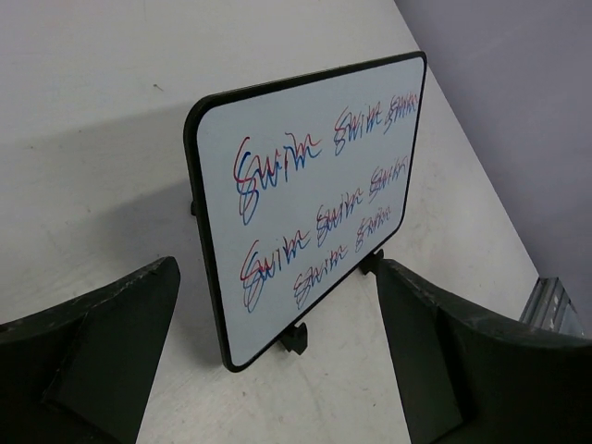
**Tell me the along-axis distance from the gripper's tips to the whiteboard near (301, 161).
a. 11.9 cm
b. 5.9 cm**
a

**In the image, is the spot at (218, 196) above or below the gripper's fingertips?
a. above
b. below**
a

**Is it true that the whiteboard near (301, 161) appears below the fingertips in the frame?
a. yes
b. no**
b

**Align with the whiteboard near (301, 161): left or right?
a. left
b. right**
b

